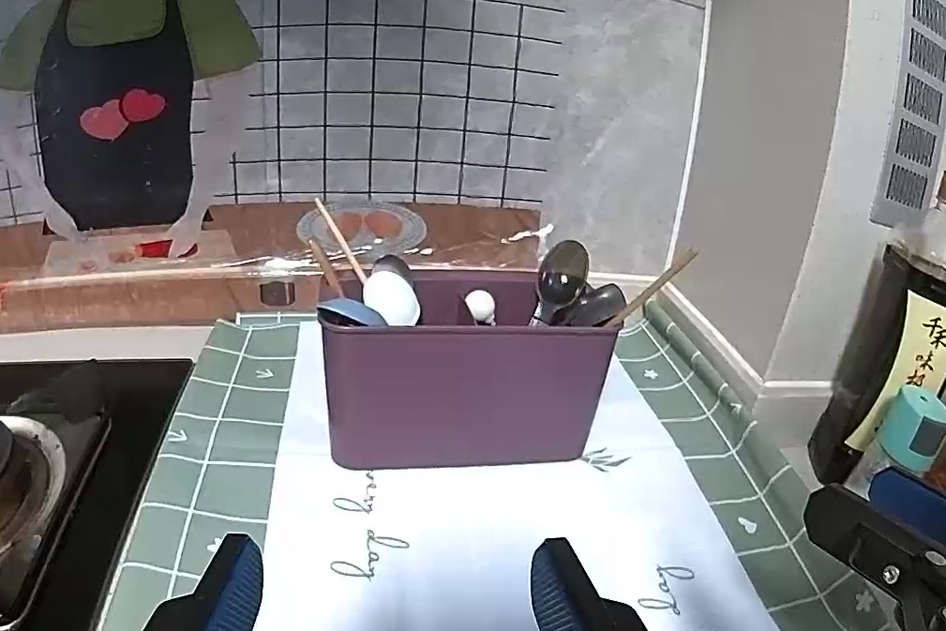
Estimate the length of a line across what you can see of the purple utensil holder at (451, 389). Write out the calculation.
Real span ≈ 17.8 cm
Edge pixels: (325, 372), (608, 362)
Apparent span = √((608 − 325)² + (372 − 362)²) = 283 px
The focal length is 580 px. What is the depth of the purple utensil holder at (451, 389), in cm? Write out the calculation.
Depth = focal length × real span ÷ apparent span = 580 × 17.8 ÷ 283 = 36.5 cm
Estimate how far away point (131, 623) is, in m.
0.26
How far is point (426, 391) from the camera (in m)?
0.35
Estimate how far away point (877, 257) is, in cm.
32.5
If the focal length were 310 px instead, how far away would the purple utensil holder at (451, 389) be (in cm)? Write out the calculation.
Depth = focal length × real span ÷ apparent span = 310 × 17.8 ÷ 283 = 19.5 cm
